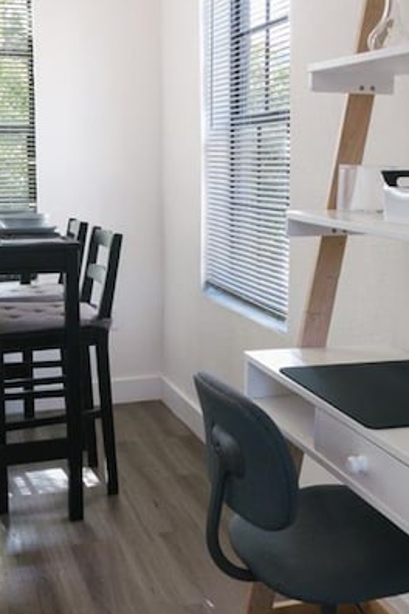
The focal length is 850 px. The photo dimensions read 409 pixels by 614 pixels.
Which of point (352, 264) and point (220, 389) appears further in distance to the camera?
point (352, 264)

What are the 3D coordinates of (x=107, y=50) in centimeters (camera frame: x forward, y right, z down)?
(461, -53, -139)

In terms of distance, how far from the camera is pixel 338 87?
2215 mm

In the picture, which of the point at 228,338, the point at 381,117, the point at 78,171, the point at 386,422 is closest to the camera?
the point at 386,422

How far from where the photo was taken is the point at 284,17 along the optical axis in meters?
3.27

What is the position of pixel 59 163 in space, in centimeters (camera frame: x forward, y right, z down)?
(462, -78, -78)

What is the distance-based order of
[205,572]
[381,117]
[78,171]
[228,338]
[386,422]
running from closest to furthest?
[386,422]
[381,117]
[205,572]
[228,338]
[78,171]

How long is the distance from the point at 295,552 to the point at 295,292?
4.63 feet

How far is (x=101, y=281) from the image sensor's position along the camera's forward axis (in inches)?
141

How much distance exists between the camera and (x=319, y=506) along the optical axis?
2.11 m

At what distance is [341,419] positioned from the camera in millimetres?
1823

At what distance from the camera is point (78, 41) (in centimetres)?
455

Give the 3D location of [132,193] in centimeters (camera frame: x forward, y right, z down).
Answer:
(476, -40, -64)

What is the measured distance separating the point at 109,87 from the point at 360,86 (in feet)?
8.73

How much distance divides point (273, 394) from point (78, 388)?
116 centimetres

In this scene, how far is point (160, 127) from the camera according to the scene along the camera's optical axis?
4743 millimetres

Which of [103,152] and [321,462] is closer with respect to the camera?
[321,462]

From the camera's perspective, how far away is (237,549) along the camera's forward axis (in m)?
1.93

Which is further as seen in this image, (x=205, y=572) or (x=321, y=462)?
(x=205, y=572)

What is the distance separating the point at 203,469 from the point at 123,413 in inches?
39.0

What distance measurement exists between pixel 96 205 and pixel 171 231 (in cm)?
44

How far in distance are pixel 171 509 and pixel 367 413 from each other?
1757 millimetres

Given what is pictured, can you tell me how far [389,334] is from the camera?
2459 mm
